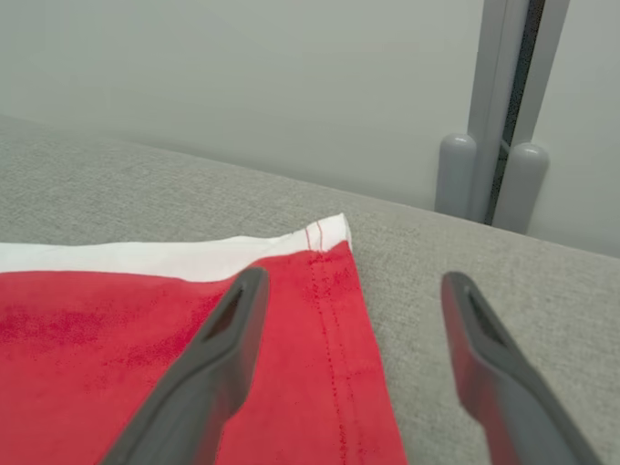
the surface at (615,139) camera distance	38.8 cm.
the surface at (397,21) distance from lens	41.8 cm.
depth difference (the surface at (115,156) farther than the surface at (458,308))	20.6 cm.
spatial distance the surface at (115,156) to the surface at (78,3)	44.0 cm.
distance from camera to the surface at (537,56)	38.0 cm.
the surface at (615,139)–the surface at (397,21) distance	23.0 cm.
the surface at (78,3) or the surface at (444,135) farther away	The surface at (78,3).
